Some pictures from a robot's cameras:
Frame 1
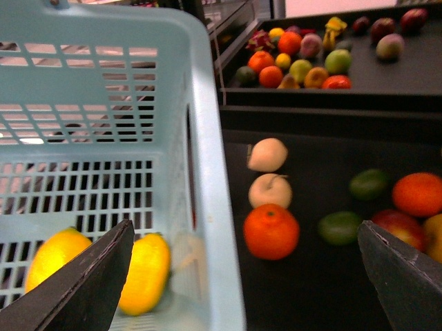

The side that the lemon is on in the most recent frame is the left.
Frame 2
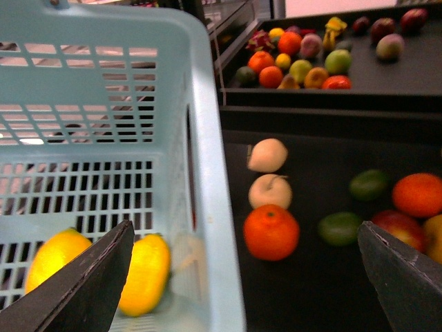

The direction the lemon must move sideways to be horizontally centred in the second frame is right.
